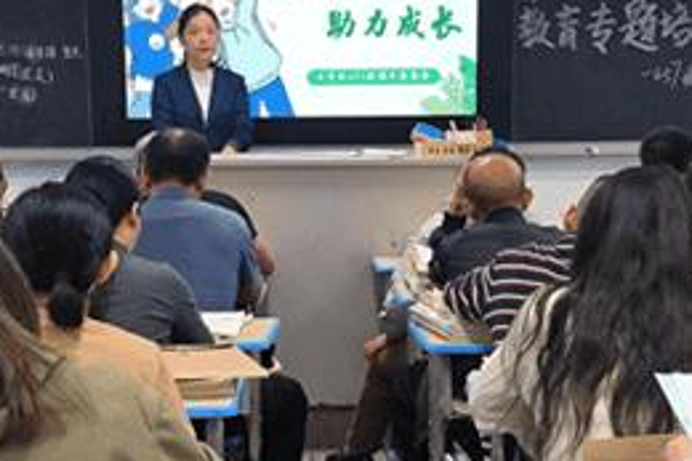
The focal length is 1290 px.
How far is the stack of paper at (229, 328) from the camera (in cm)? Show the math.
Edge pixels: (201, 318), (251, 318)
Actual size: about 13.1 cm
Size in pixels = 251 - 201 = 50 px
Distance from the camera = focal length * actual size / size in pixels = 1290 * 13.1 / 50 = 338.0 cm
